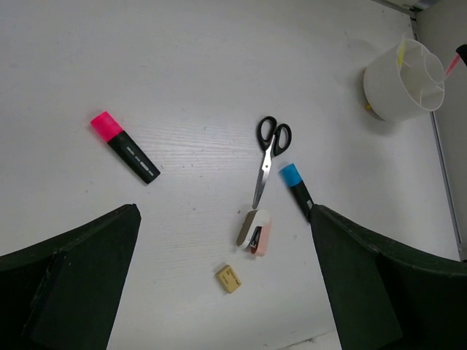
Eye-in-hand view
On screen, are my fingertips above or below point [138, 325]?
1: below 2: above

2

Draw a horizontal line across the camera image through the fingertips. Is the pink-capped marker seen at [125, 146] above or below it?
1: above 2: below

1

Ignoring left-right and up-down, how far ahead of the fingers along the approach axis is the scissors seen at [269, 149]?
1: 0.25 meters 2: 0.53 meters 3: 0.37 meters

1

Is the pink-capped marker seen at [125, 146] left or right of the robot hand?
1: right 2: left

2

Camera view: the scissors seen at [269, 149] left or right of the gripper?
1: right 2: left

1

